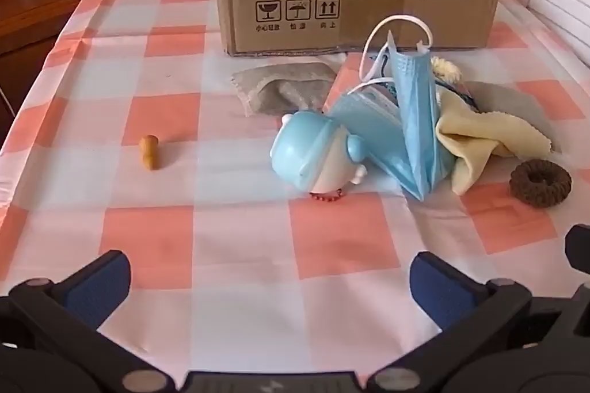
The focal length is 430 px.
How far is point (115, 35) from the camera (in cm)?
39.3
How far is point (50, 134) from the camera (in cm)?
29.5
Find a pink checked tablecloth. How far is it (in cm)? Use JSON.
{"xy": [184, 239], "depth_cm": 23.6}
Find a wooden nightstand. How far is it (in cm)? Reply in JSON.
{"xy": [23, 9], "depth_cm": 59.1}
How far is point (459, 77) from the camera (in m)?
0.34
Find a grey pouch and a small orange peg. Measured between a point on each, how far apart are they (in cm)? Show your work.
Grey pouch: at (282, 84), depth ≈ 30.4 cm
Small orange peg: at (149, 151), depth ≈ 27.3 cm
Gap in the image plane ≈ 10.0 cm
Depth gap = 30.4 - 27.3 = 3.1 cm
Total distance = √(gap in the image plane² + depth gap²) = √(10.0² + 3.1²) = 10.5 cm
